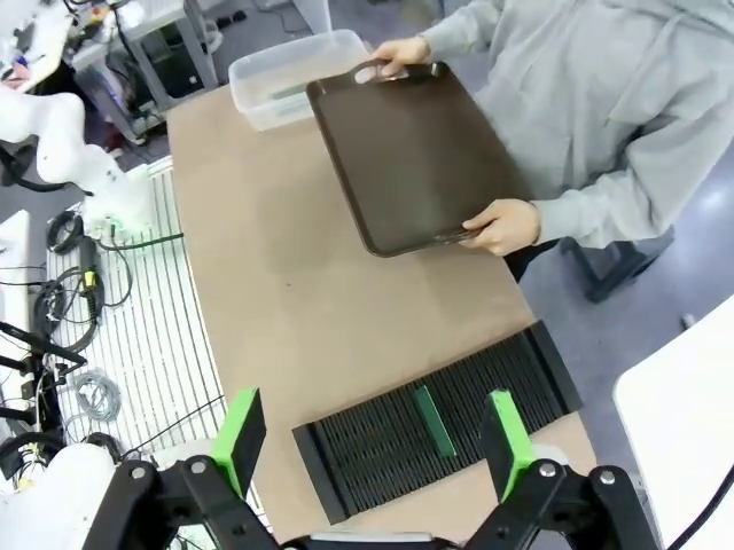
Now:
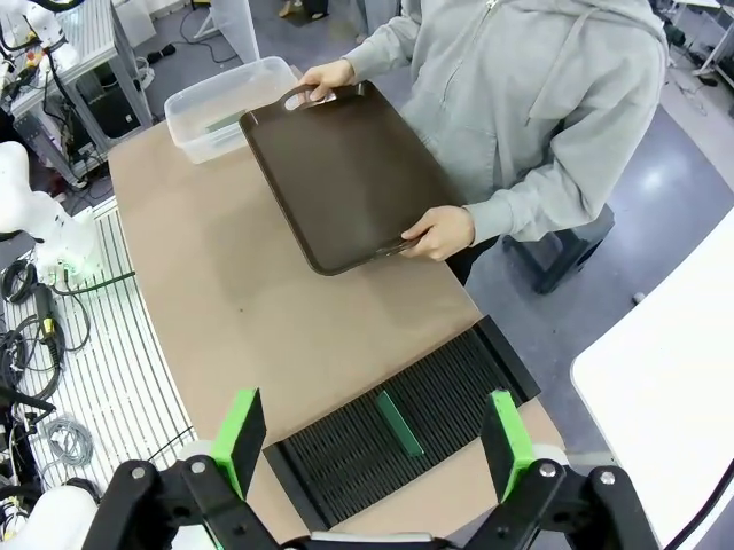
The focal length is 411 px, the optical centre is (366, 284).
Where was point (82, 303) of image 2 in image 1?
[126, 259]
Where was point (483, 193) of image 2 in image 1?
[552, 191]
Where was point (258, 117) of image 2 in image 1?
[326, 86]
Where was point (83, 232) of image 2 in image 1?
[134, 188]
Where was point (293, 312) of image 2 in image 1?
[341, 292]
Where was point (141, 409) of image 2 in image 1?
[174, 372]
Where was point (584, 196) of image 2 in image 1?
[654, 208]
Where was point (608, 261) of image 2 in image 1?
[663, 277]
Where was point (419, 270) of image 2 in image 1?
[476, 263]
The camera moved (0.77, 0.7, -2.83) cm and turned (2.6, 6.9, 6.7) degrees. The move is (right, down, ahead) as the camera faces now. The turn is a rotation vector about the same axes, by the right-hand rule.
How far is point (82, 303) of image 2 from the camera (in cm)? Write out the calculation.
In image 1: (126, 259)
Lens distortion: too large to triangulate
Depth ≈ 92.0 cm
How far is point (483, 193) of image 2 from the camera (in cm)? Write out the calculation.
In image 1: (552, 191)
Lens distortion: too large to triangulate
Depth ≈ 75.2 cm
